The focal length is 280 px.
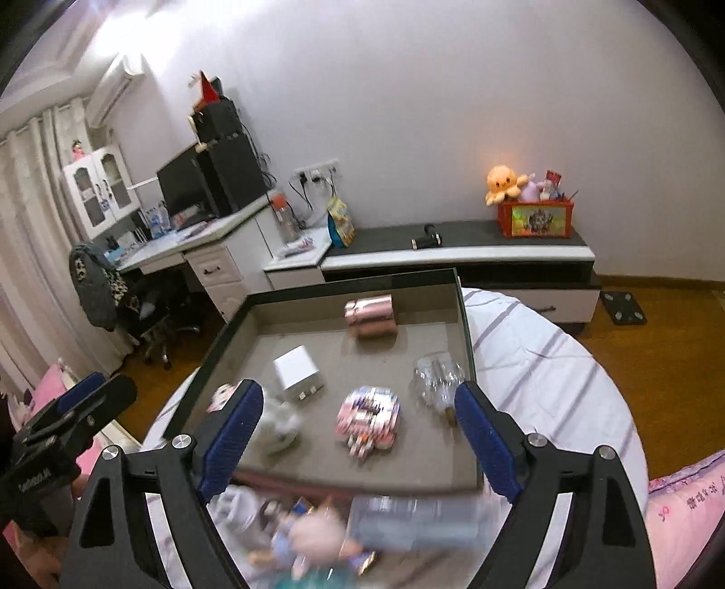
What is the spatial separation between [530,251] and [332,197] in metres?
0.969

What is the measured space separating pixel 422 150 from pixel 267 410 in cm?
125.2

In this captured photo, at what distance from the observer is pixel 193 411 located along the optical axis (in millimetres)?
249

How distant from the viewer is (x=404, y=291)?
1.059 feet

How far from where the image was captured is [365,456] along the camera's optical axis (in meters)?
0.208

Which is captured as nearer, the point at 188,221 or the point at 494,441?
the point at 494,441

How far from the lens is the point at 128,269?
142.9 centimetres

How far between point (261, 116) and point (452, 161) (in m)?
0.996

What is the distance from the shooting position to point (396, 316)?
33.8 centimetres

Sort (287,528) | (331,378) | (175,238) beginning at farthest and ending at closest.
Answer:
(175,238) → (331,378) → (287,528)

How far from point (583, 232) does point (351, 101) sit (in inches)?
51.61

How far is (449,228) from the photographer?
3.975 feet

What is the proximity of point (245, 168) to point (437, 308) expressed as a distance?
4.260 feet

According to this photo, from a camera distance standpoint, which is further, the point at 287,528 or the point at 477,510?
the point at 287,528

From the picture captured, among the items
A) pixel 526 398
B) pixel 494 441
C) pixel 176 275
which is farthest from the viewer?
pixel 176 275

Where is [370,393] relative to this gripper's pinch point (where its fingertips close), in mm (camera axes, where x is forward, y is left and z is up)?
(106, -11, -36)

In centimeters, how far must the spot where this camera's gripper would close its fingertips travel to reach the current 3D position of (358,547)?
11.3

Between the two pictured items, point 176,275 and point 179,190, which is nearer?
point 179,190

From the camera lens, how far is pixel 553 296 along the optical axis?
0.932m

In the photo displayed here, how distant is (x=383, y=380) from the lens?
273 millimetres

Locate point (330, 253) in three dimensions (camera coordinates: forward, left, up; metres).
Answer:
(1.306, 0.127, 0.274)

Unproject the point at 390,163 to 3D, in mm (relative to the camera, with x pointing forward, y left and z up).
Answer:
(1179, -155, 690)

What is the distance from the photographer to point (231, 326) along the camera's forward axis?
0.334 metres

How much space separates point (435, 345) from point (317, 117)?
4.229 ft

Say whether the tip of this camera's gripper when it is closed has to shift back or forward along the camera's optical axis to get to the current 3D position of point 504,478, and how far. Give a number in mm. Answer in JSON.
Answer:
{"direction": "back", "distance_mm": 67}

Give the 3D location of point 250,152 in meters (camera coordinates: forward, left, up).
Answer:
(1.197, 0.548, 0.812)

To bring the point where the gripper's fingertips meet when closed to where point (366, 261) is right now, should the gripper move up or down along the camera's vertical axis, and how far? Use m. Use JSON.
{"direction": "up", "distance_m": 0.239}
